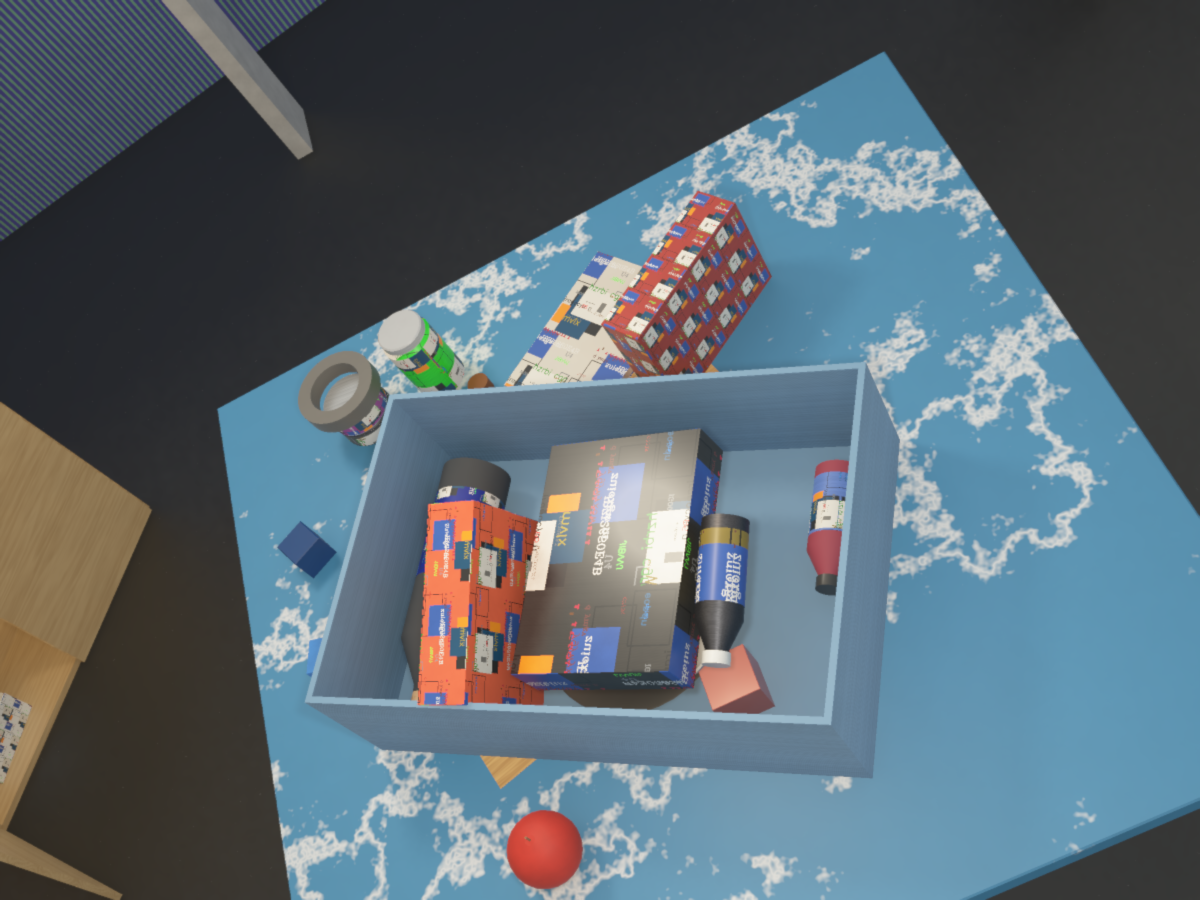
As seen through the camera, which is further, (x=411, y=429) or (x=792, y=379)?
(x=411, y=429)

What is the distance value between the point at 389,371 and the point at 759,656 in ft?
2.424

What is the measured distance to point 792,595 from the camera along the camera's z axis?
1564 mm

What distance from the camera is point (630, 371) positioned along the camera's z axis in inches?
71.26

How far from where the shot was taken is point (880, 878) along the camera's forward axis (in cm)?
137.9

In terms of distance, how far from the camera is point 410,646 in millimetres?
1639

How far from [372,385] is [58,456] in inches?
61.25

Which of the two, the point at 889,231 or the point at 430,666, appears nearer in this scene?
the point at 430,666

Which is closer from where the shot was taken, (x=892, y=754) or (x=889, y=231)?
(x=892, y=754)

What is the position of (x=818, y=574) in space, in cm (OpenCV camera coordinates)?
(24.0, 13.7, 152.5)

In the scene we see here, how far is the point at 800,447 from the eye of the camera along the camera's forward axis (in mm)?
1653

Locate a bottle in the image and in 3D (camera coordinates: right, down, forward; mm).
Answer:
(721, 585), at (126, 140, 1435)

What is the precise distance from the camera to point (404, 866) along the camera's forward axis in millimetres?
1592

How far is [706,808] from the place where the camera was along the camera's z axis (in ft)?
4.870

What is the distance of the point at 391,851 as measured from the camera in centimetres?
160.8

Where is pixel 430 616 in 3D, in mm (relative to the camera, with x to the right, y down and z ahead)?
(-183, 180, 1502)

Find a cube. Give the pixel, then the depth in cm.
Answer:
[306, 549], 182.3 cm

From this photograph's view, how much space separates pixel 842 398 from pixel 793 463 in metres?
0.138

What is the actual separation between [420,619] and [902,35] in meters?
2.124
